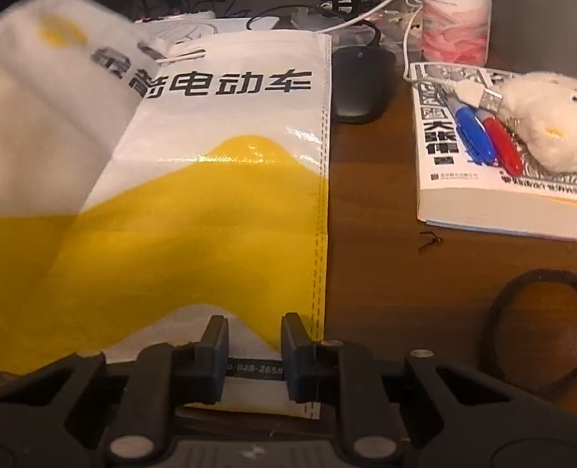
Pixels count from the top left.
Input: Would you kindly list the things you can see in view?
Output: In view are a large printed plastic bag, a computer mouse, a thick book, two pens or markers, a fluffy plush item, a dark ring-shaped band, some cables and part of a gripper.
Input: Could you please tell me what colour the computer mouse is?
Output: The computer mouse is black.
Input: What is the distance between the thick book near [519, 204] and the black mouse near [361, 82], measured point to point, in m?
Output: 0.167 m
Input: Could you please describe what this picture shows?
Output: The picture shows a cluttered wooden desk seen from above a black gripper, with a large white and yellow bag with Chinese lettering lying beside a mouse, a book and some small items.
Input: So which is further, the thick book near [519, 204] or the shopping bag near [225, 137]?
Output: The shopping bag
